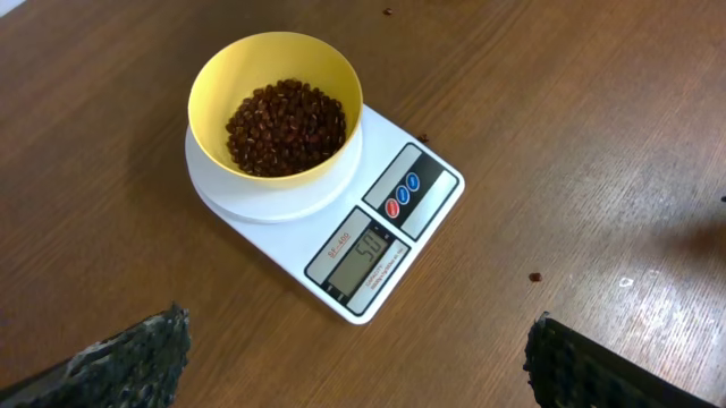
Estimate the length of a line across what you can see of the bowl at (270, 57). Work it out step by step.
Real size ≈ 11.9 cm
Edges: (188, 109), (361, 109)
Apparent size = 361 - 188 = 173 px
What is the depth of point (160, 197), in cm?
31.9
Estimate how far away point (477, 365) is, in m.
0.281
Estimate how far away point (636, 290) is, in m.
0.302
